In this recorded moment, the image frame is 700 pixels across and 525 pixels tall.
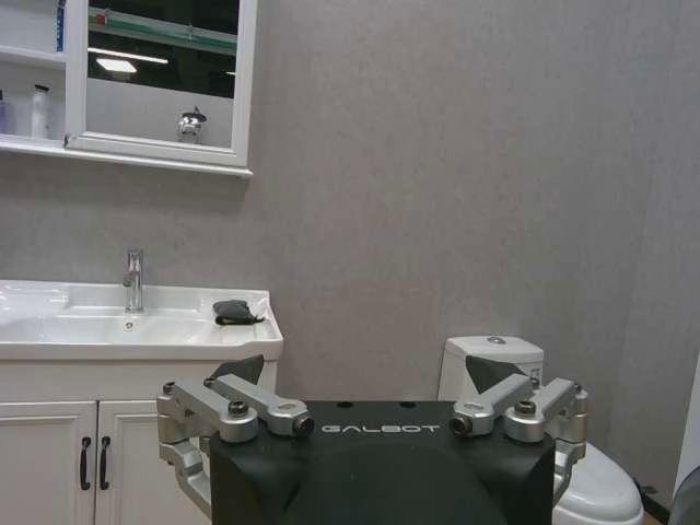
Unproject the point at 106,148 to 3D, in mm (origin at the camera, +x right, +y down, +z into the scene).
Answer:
(-609, -300, 1084)

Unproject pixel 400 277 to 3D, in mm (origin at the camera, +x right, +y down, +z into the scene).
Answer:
(180, 38, 1383)

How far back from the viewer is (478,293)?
4.744ft

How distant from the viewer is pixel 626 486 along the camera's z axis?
42.28 inches

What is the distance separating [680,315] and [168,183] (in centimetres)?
168.9

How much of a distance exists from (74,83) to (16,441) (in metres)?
0.82

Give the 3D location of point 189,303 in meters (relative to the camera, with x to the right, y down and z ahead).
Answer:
(-0.454, 0.111, 1.247)

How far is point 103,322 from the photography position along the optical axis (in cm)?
112.6

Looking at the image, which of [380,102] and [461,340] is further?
[461,340]

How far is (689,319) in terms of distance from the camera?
55.14 inches

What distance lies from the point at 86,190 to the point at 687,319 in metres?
1.90

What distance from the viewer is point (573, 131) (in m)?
1.42

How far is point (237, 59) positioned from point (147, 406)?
88.3 centimetres

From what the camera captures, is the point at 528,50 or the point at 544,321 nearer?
the point at 528,50

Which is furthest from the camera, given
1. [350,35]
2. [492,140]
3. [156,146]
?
[492,140]

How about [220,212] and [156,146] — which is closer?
[156,146]

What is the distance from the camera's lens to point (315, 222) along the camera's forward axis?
4.283 ft

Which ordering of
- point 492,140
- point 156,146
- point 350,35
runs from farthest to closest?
1. point 492,140
2. point 350,35
3. point 156,146

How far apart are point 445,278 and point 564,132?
631mm

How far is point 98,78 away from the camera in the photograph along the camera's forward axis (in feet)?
3.54

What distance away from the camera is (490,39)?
51.86 inches

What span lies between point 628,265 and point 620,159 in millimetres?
381

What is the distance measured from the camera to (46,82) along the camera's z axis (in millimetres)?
1087
